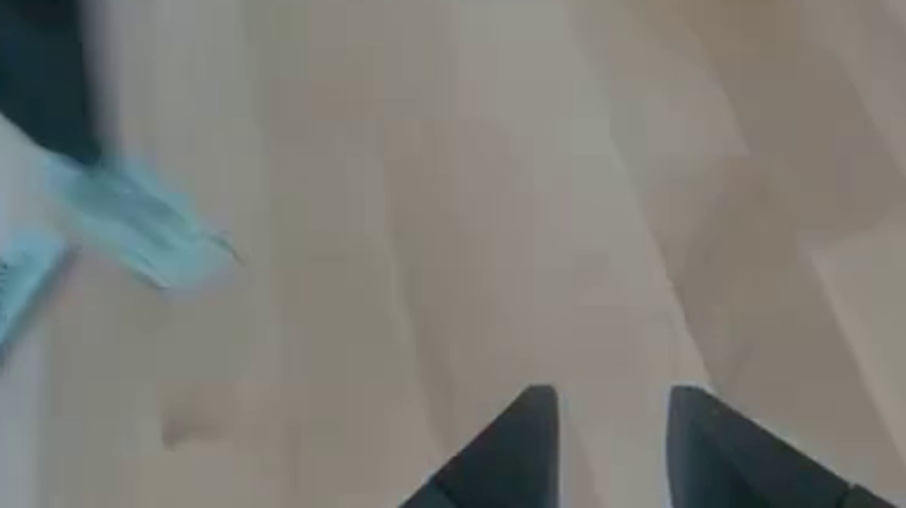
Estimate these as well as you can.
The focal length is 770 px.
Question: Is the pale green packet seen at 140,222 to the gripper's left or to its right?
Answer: Left!

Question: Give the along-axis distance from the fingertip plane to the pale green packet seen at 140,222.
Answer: Something like 151 mm.

